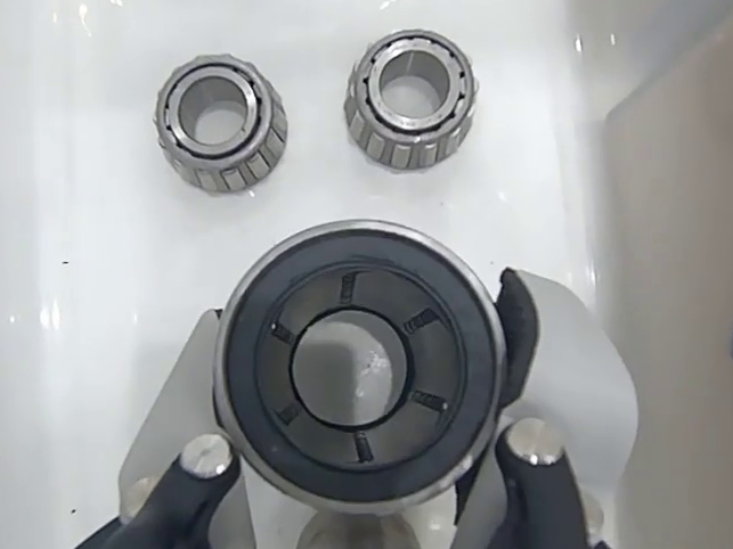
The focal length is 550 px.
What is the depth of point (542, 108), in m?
0.17
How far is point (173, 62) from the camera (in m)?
0.17
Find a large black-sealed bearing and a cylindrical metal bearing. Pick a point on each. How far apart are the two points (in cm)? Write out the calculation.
Large black-sealed bearing: pixel (266, 327), depth ≈ 10.2 cm
Cylindrical metal bearing: pixel (220, 117), depth ≈ 16.0 cm
Gap in the image plane ≈ 6.4 cm
Depth gap = 16.0 - 10.2 = 5.8 cm
Distance = √(gap in the image plane² + depth gap²) = √(6.4² + 5.8²) = 8.6 cm
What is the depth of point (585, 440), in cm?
9.1
